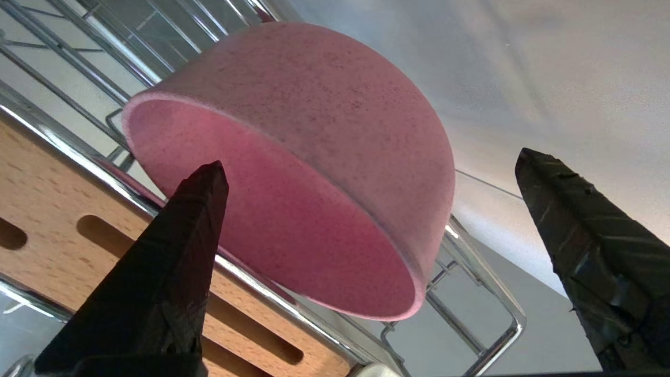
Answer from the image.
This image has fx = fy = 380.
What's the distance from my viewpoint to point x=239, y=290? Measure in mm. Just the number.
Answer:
160
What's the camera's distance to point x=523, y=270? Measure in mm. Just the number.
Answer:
739
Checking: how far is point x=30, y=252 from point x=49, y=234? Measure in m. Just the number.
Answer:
0.009
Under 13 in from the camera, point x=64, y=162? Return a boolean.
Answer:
True
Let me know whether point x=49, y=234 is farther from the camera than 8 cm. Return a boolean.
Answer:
True
